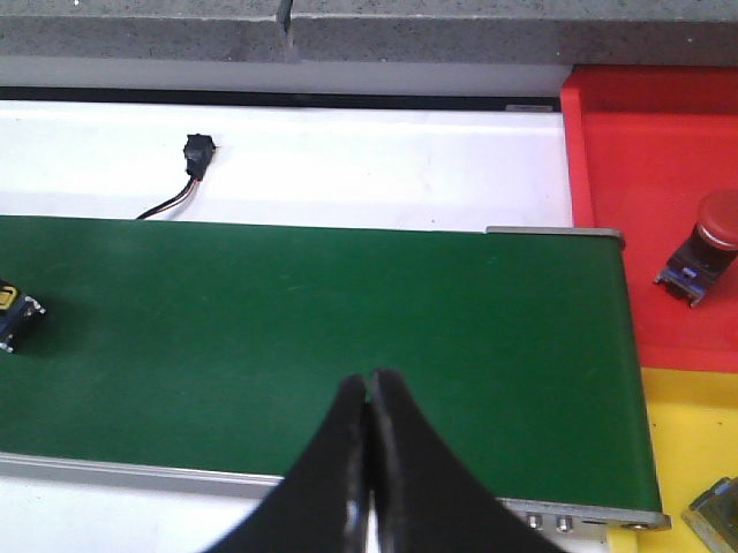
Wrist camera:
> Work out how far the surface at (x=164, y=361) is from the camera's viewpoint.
The camera is 310 mm from the surface at (x=164, y=361).
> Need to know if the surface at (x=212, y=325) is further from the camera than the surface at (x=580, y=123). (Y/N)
N
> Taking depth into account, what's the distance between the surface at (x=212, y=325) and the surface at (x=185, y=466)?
roughly 75 mm
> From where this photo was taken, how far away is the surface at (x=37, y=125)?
Its depth is about 518 mm.
